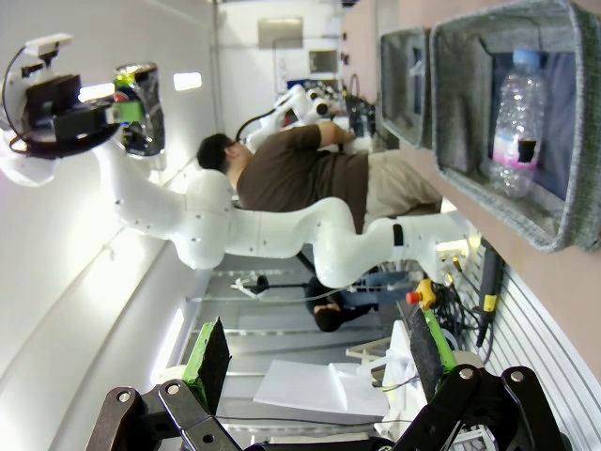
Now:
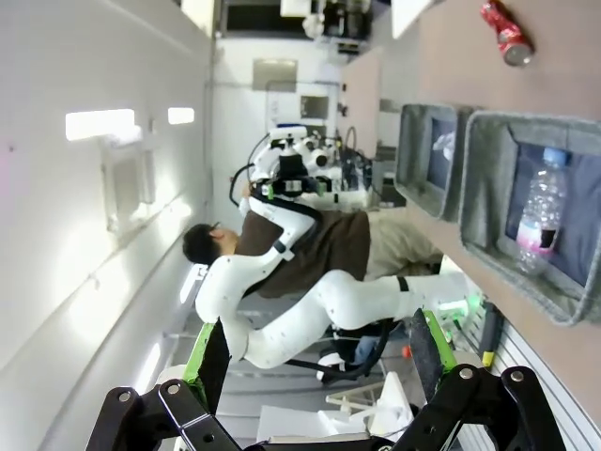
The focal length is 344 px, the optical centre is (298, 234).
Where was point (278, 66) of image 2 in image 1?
[283, 24]
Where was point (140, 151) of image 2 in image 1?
hidden
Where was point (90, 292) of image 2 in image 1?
[105, 263]
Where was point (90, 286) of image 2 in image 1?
[105, 256]
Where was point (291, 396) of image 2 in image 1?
[315, 352]
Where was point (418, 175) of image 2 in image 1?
[406, 108]
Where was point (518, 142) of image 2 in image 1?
[492, 53]
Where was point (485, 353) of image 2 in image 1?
[487, 297]
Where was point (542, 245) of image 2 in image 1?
[520, 159]
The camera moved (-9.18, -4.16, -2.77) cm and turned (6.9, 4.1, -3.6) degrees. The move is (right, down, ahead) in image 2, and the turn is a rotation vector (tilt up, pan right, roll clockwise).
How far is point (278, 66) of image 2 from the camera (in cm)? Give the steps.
Match in image 1: (283, 24)
Lens distortion: too large to triangulate
Depth ≈ 560.0 cm
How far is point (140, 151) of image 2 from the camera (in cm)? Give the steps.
Match in image 1: hidden, so can't triangulate
Depth ≈ 302.2 cm
